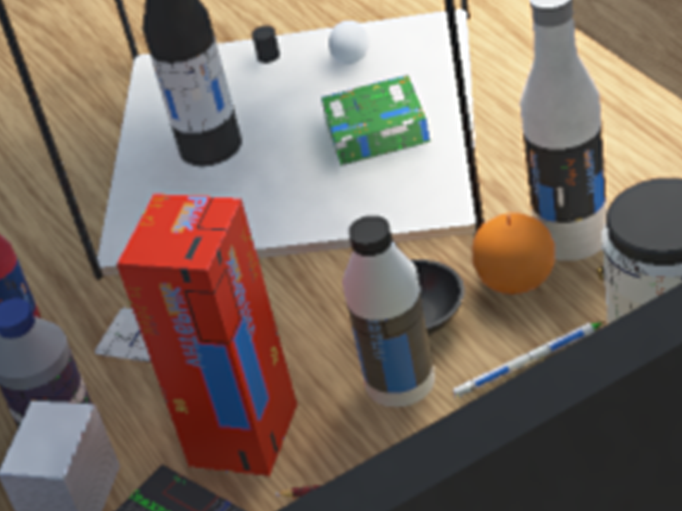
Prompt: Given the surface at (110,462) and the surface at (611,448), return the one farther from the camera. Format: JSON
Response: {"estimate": "surface at (110,462)"}

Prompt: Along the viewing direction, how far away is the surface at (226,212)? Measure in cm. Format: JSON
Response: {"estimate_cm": 106}

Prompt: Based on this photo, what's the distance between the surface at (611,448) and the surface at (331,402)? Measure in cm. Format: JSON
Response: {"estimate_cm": 74}

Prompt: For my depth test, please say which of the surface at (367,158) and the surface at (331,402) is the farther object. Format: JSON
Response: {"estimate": "surface at (367,158)"}

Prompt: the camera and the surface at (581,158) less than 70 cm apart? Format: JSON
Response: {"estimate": false}

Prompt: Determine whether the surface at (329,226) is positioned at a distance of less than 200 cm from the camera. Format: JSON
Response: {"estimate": true}

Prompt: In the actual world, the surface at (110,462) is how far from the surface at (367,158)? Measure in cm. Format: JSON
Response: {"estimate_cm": 39}

